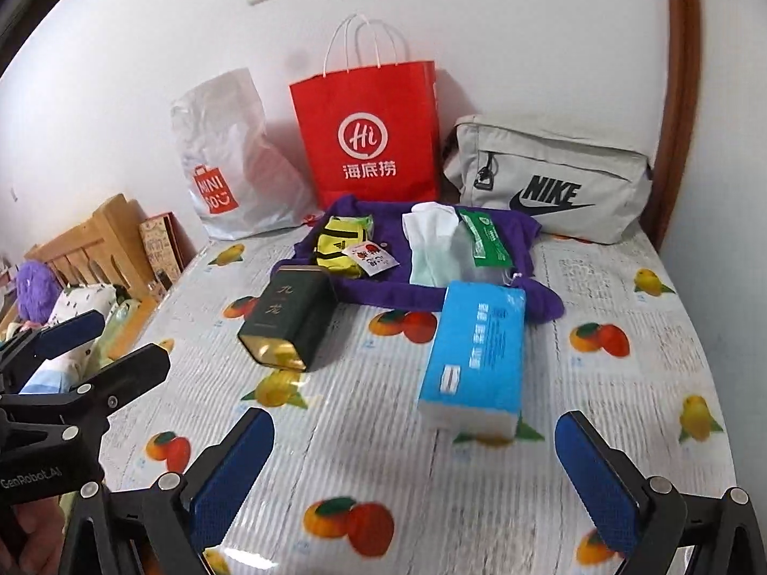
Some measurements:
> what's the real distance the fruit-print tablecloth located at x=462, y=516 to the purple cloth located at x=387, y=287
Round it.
About 27 centimeters.
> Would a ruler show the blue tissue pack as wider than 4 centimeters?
Yes.
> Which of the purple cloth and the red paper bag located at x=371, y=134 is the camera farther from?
The red paper bag.
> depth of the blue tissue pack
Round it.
About 30 centimeters.
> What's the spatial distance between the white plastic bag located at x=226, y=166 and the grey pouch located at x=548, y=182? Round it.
About 53 centimeters.
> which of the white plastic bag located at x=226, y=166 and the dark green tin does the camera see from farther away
The white plastic bag.
